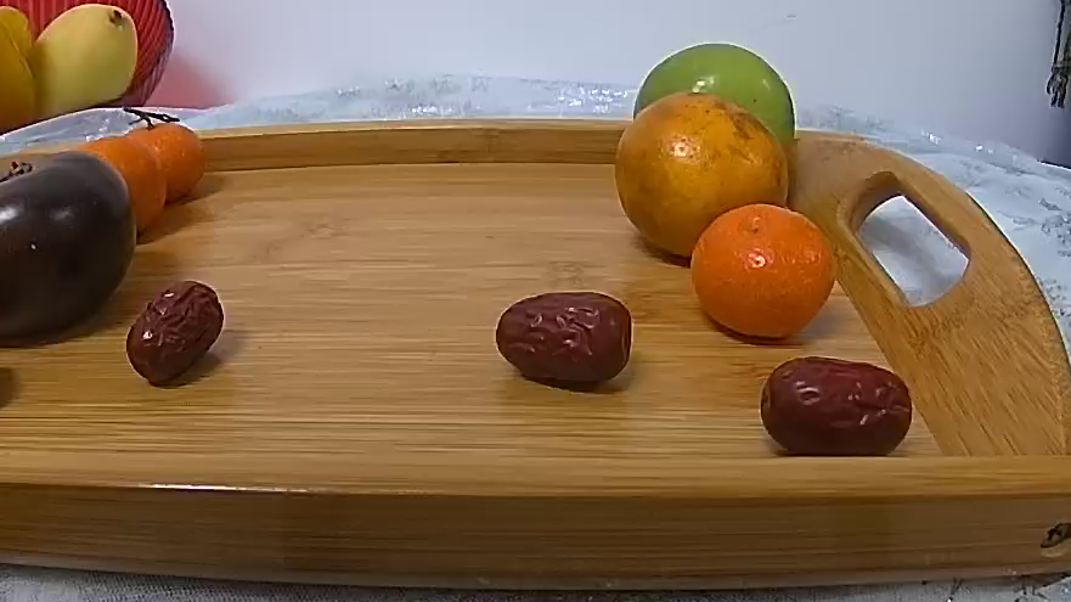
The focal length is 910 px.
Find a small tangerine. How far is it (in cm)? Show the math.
Pixel: (762, 271)
Endpoints: (700, 235), (821, 308)
Size in pixels = sqrt((821 - 700)^2 + (308 - 235)^2) = 141 px
True size ≈ 3.6 cm
Depth = focal length * true size / size in pixels = 910 * 3.6 / 141 = 23.2 cm
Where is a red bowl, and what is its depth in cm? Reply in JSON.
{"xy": [154, 7], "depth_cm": 54.8}
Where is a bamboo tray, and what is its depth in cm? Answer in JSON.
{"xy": [410, 512], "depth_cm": 14.6}
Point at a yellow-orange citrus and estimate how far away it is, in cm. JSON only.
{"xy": [702, 174], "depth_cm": 24.6}
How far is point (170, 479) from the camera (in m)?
0.143
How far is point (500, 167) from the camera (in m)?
0.351
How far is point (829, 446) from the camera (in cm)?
17.6
